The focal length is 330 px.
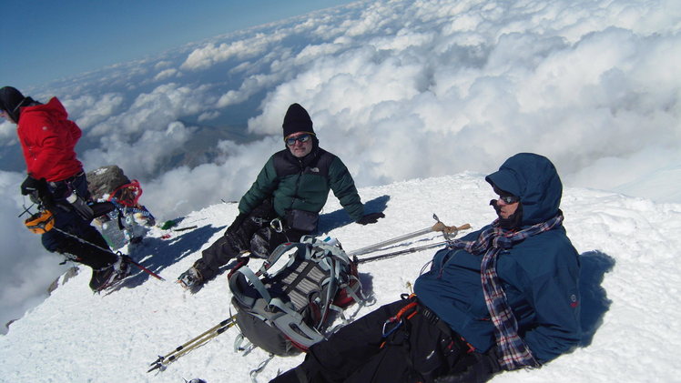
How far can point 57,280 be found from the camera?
31.7 ft

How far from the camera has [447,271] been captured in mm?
3133

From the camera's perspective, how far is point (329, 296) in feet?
12.3

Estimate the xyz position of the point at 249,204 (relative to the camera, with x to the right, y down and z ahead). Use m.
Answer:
(-1.63, 0.23, 5.91)

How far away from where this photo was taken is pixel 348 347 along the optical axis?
292 cm

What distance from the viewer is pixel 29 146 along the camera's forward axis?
552 cm

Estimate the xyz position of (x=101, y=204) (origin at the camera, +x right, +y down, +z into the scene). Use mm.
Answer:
(-4851, 259, 6668)

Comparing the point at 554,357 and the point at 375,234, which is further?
the point at 375,234

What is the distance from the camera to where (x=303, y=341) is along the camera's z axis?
3.49 metres

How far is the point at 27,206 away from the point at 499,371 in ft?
27.2

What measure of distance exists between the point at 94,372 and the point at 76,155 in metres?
3.90

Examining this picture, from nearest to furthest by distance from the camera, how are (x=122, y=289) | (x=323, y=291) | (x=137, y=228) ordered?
(x=323, y=291) < (x=122, y=289) < (x=137, y=228)

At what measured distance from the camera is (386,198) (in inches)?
293

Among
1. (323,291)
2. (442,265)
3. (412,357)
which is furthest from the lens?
(323,291)

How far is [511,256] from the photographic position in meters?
2.61

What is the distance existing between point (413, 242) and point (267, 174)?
2.76m

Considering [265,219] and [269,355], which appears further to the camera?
[265,219]

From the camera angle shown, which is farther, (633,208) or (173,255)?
(173,255)

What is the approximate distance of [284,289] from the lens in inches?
161

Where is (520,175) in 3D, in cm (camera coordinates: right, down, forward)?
(143, -13, 262)

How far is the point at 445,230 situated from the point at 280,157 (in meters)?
2.95

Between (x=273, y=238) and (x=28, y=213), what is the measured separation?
15.3ft

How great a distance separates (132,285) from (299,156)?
4207 millimetres
